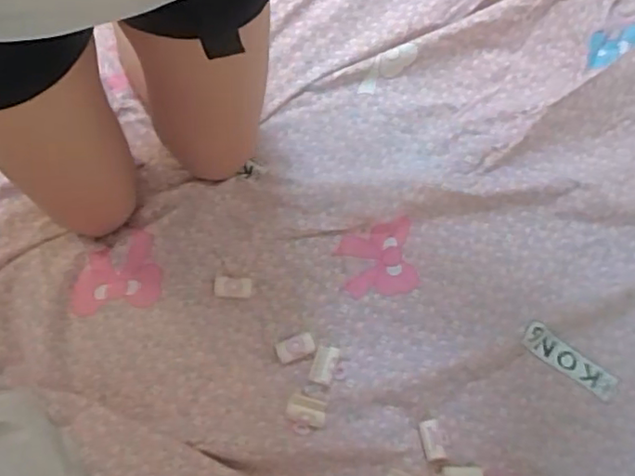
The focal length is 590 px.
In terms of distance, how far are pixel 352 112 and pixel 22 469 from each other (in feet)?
1.939

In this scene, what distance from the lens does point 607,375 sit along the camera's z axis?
76.7cm

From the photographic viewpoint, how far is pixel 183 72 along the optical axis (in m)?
0.611

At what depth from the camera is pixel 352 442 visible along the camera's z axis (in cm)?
67.2

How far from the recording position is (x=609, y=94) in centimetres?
86.5

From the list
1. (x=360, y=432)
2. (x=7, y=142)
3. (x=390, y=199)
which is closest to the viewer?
(x=7, y=142)

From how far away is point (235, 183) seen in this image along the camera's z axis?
2.607 ft

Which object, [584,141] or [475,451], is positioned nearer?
[475,451]

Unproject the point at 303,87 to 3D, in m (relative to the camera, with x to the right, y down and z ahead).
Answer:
(-0.021, -0.210, 0.832)

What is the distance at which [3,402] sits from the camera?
0.604 m

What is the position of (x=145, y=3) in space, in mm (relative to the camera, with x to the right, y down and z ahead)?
(-131, -178, 443)

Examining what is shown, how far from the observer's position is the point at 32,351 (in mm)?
677

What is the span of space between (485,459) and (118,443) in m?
0.422

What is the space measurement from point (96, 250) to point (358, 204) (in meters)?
0.341

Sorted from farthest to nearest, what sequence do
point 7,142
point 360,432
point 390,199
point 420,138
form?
point 420,138 → point 390,199 → point 360,432 → point 7,142

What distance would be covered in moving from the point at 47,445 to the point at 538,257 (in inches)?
25.23

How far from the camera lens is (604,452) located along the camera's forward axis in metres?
0.722

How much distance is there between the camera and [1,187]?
733 mm

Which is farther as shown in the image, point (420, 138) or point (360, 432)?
point (420, 138)

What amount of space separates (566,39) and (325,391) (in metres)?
0.641

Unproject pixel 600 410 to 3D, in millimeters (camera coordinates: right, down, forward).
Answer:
(342, 209, 746)

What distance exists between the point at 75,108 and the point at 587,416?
2.230 feet
